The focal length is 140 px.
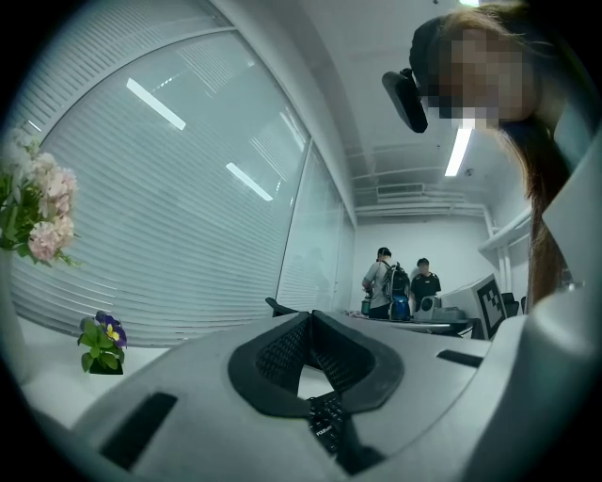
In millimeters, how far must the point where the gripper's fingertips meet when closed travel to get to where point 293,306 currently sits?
852

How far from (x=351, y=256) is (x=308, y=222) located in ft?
4.585

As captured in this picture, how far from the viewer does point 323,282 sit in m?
1.263

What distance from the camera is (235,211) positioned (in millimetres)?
545

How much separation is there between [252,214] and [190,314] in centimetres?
47.1

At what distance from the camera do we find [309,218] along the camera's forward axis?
1.065 m

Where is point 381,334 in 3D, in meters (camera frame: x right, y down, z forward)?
(0.043, 0.052, 0.064)

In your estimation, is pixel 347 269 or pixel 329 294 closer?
pixel 329 294

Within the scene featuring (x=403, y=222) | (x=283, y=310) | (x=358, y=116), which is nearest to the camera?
(x=283, y=310)

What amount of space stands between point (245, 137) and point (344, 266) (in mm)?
1752

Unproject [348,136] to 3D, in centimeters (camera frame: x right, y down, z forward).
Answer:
(61.1, -141.5, 164.1)

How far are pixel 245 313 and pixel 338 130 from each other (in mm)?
2180

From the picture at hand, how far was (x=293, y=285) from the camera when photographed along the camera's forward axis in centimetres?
86.8

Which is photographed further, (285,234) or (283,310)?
(285,234)

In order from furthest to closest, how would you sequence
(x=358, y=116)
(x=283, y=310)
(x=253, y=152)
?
(x=358, y=116)
(x=253, y=152)
(x=283, y=310)

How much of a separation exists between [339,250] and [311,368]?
1347 millimetres

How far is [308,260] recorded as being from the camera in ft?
3.424

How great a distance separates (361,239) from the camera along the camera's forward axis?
246.5cm

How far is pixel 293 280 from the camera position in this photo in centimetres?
88.0

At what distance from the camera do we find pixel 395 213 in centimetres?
214.4

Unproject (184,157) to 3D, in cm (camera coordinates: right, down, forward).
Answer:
(-39.5, -27.6, 35.1)

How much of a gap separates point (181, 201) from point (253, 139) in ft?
1.520

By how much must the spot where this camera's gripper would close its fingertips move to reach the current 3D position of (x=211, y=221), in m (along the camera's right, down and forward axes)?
(-0.340, -0.121, 0.347)

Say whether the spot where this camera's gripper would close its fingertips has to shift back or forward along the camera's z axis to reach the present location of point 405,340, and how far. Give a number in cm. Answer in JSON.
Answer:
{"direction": "back", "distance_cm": 5.7}

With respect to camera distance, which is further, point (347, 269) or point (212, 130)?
point (347, 269)

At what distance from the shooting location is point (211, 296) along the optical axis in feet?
1.470

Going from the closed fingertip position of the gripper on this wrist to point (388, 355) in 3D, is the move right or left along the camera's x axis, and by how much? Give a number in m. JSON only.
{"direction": "right", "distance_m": 0.029}
